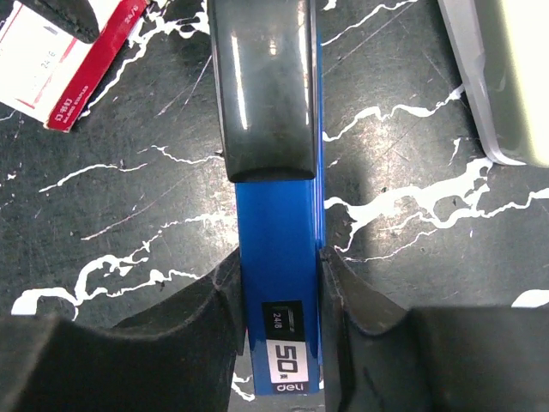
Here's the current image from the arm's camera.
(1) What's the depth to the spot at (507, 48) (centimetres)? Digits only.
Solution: 10.6
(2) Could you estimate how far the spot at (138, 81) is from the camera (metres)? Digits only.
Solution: 0.168
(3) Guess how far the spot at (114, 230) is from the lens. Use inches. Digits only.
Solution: 6.9
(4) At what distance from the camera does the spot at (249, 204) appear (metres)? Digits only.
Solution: 0.112
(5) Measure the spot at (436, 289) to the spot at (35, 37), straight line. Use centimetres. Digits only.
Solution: 18.9
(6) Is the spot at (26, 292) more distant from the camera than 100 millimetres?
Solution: yes
